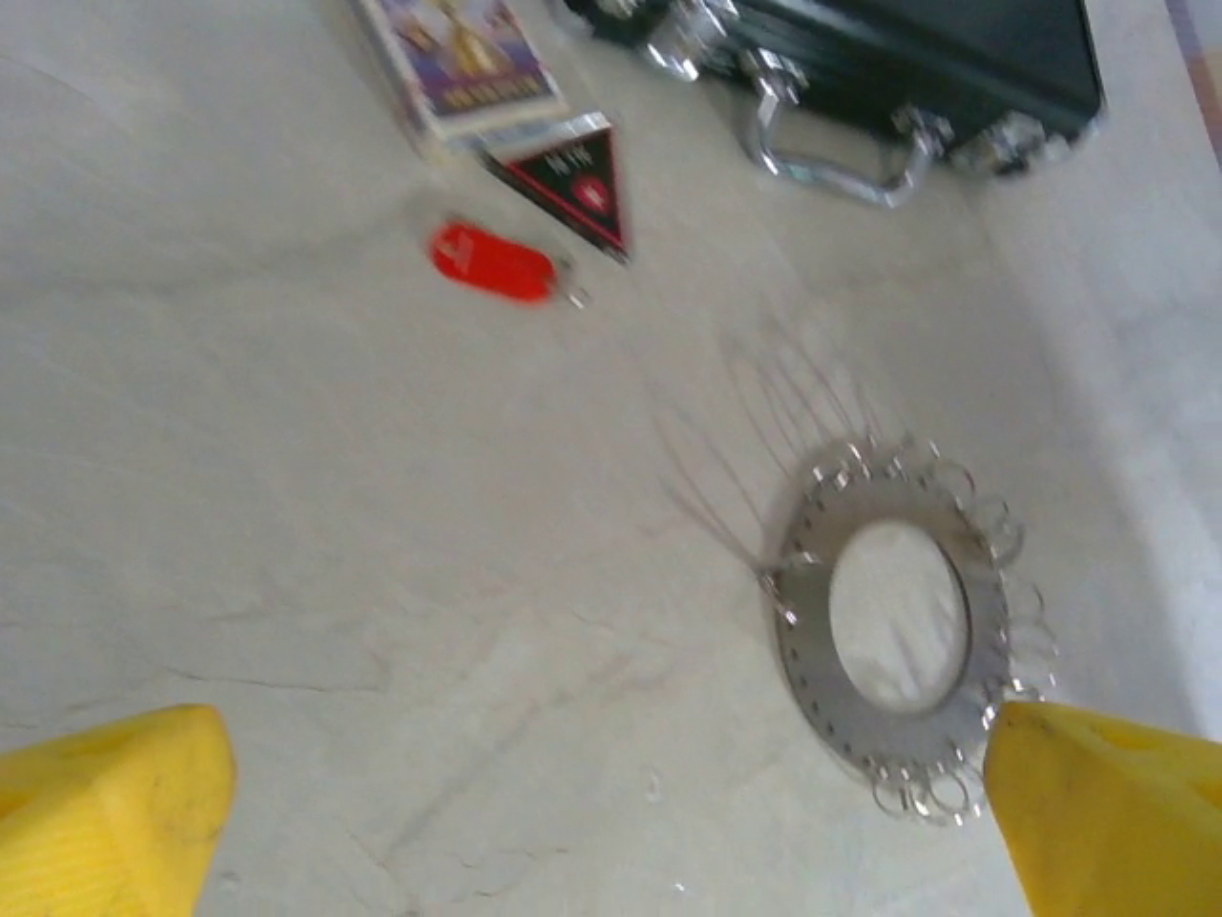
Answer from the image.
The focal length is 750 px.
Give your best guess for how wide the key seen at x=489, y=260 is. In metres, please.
0.023 metres
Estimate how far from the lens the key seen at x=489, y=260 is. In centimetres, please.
28.2 centimetres
